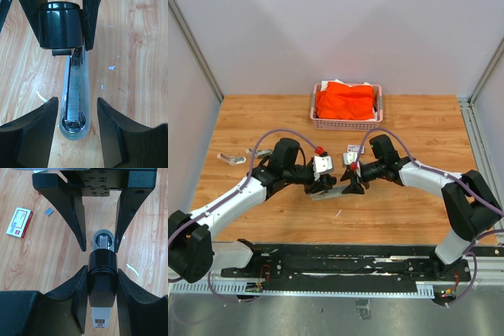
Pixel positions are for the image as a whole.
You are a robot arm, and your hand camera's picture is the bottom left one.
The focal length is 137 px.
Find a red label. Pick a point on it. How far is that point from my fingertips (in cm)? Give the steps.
Where the fingertips would meet: at (102, 270), depth ~ 14.9 cm
Red label: at (18, 222), depth ~ 31.3 cm
Forward = object depth - fingertip depth = 31.3 - 14.9 = 16.4 cm
Right of the fingertips ~ -19.5 cm
Down from the fingertips ~ -9.0 cm
Total distance = sqrt(forward**2 + right**2 + down**2) = sqrt(16.4**2 + (-19.5)**2 + (-9.0)**2) = 27.0 cm
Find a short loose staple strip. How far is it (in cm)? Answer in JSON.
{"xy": [49, 211], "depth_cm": 32.6}
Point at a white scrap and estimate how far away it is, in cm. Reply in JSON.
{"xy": [132, 269], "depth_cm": 28.4}
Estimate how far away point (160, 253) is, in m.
0.29
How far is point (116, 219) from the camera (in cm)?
16.7
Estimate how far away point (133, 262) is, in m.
0.29
